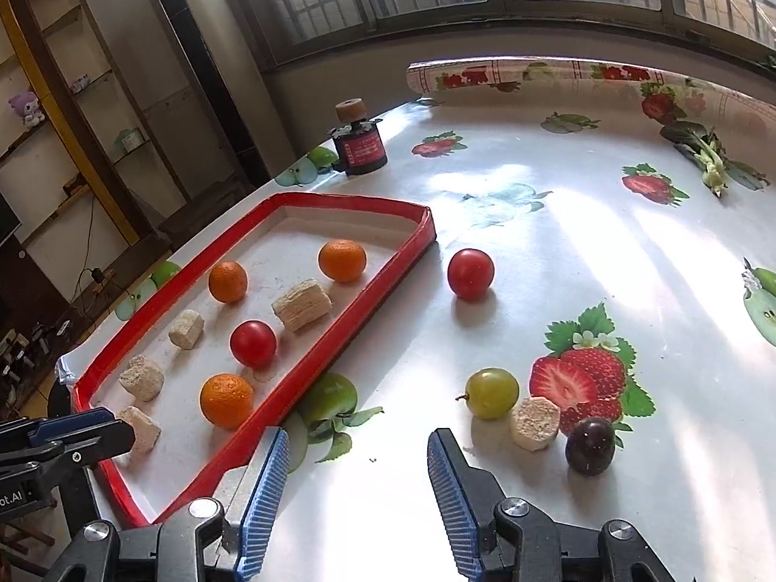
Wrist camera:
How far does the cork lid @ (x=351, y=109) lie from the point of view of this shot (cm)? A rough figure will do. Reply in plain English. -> The cork lid @ (x=351, y=109) sits 38 centimetres from the camera.
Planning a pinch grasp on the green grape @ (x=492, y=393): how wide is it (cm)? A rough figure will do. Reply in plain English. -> The width of the green grape @ (x=492, y=393) is 3 centimetres.
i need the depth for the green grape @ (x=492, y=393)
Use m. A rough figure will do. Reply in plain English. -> From the lens, the green grape @ (x=492, y=393) is about 0.17 metres away.
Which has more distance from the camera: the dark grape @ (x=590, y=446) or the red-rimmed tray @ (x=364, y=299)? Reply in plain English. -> Between the red-rimmed tray @ (x=364, y=299) and the dark grape @ (x=590, y=446), the one lying at greater depth is the red-rimmed tray.
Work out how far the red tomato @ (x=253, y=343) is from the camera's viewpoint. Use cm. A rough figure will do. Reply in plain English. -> The distance from the camera to the red tomato @ (x=253, y=343) is 24 centimetres.
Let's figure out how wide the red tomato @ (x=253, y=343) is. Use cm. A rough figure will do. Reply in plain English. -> For the red tomato @ (x=253, y=343), the width is 3 centimetres.
